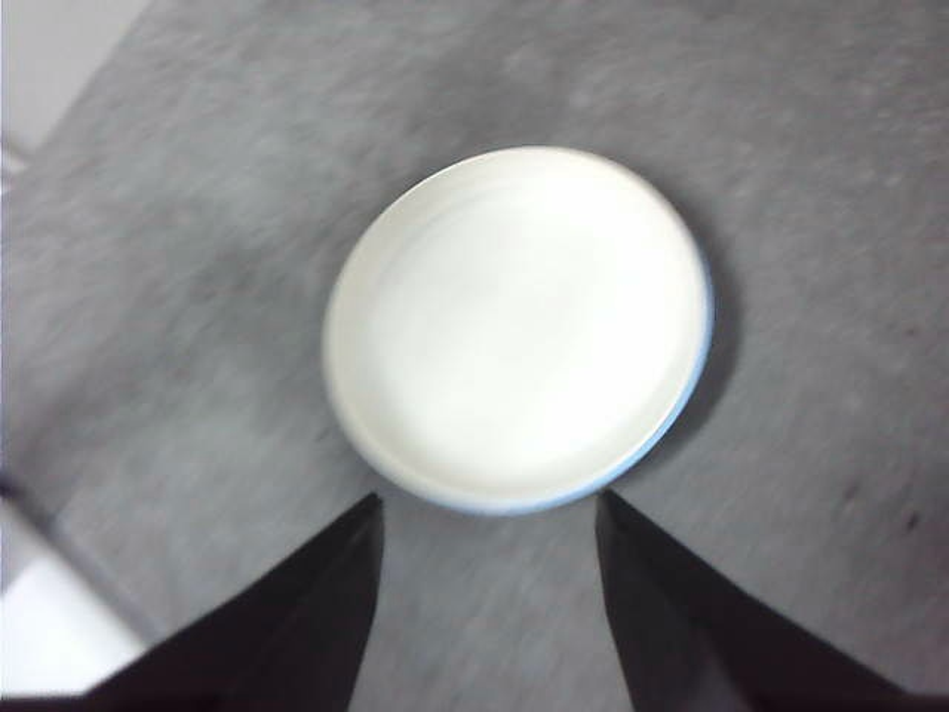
| true width of the white plate at (519, 325) | 20.2 cm |
| the white plate at (519, 325) distance from lens | 36.7 cm |
